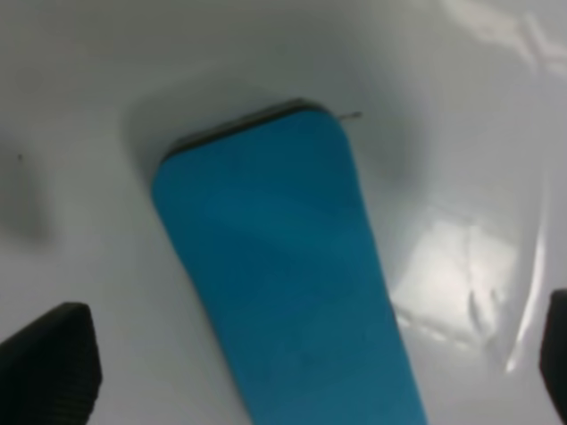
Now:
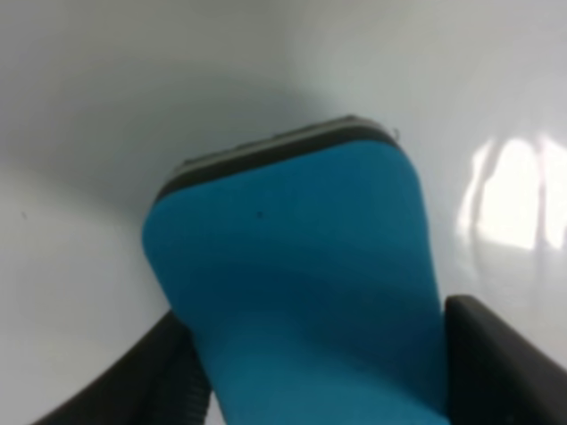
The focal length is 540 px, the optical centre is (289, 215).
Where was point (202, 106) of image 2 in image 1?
[224, 60]
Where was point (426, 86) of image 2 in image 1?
[439, 70]
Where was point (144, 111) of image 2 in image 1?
[165, 56]
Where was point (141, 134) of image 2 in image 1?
[158, 80]
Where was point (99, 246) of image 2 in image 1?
[93, 196]
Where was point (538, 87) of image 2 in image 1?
[539, 87]
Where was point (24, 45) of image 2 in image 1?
out of view
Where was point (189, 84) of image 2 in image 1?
[215, 35]
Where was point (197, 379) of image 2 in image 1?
on the gripper
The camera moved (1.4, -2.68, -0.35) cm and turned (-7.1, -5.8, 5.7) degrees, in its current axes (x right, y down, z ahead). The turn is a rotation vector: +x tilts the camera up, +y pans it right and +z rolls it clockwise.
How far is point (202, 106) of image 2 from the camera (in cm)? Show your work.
In image 1: (224, 60)
Lens distortion: small
With the camera's turn undone = (224, 60) rotated by (7.1, 5.8, -5.7) degrees = (258, -9)
Parallax in y = -9 - 106 = -115 px
Pixels from centre = -9 - 215 = -224 px
Depth = (focal length · move down - pixels from centre · move ahead) / parallax = (540 · (-2.68) - (-224) · (-0.35)) / (-115) = (-1447.2 - 78.4) / (-115) = -1525.6 / (-115) = 13.3 cm
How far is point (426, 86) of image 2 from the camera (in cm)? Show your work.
In image 1: (439, 70)
Lens distortion: small
With the camera's turn undone = (439, 70) rotated by (7.1, 5.8, -5.7) degrees = (488, -29)
Parallax in y = -29 - 86 = -115 px
Pixels from centre = -29 - 215 = -244 px
Depth = (focal length · move down - pixels from centre · move ahead) / parallax = (540 · (-2.68) - (-244) · (-0.35)) / (-115) = (-1447.2 - 85.4) / (-115) = -1532.6 / (-115) = 13.3 cm
